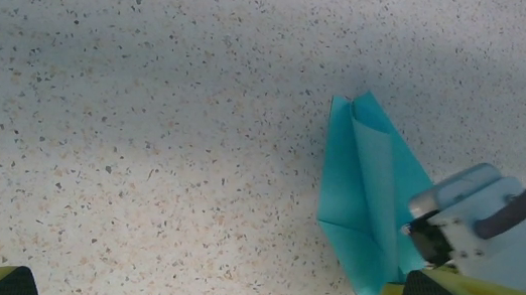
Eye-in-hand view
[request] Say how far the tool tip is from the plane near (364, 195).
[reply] Around 24.1 cm
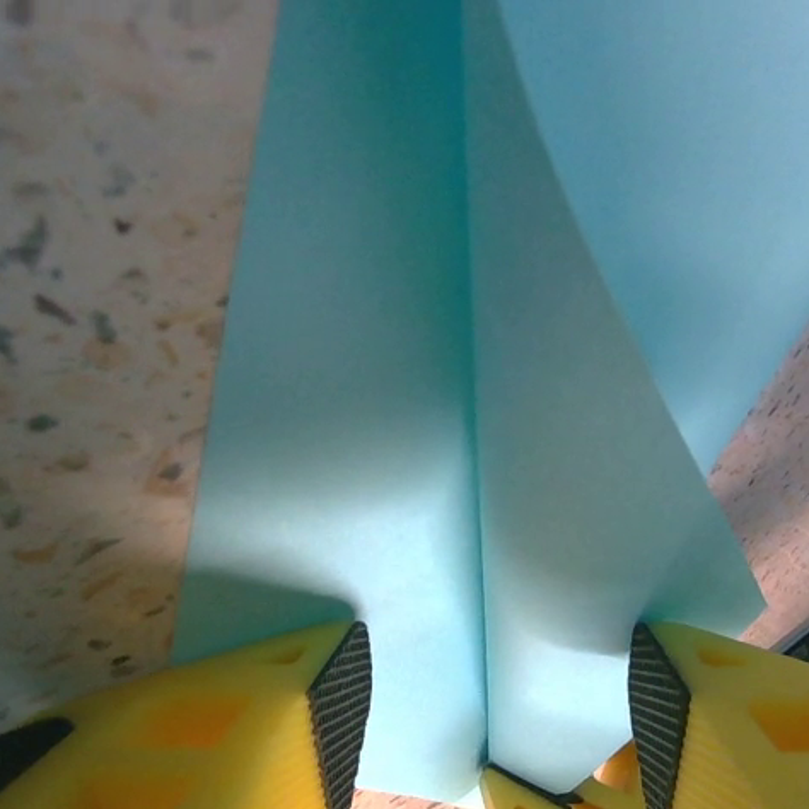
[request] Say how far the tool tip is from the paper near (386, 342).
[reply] Around 5.0 cm
